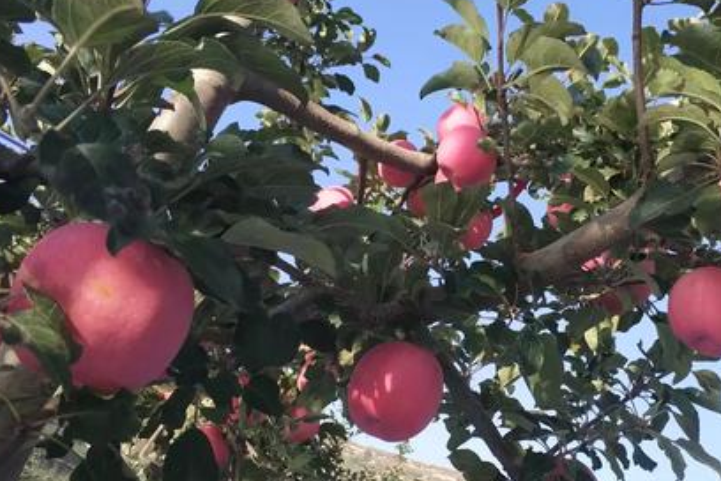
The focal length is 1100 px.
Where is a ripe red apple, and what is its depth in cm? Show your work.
Position in the image: (110, 303)
Edges: (39, 241), (174, 358)
Apparent size = √((174 − 39)² + (358 − 241)²) = 179 px
Physical size ≈ 8.7 cm
Distance from the camera = focal length × physical size ÷ apparent size = 1100 × 8.7 ÷ 179 = 53.5 cm
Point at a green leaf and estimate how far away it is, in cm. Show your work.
Position in the image: (246, 9)
Edges: (168, 29), (303, 20)
Apparent size = √((303 − 168)² + (29 − 20)²) = 135 px
Physical size ≈ 7.0 cm
Distance from the camera = focal length × physical size ÷ apparent size = 1100 × 7.0 ÷ 135 = 57.0 cm
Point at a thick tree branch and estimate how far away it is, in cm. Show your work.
Position in the image: (334, 126)
Edges: (242, 85), (432, 172)
Apparent size = √((432 − 242)² + (172 − 85)²) = 209 px
Physical size ≈ 19.3 cm
Distance from the camera = focal length × physical size ÷ apparent size = 1100 × 19.3 ÷ 209 = 101.6 cm
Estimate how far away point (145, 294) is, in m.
0.541
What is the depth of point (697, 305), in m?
0.789
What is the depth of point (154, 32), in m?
0.537
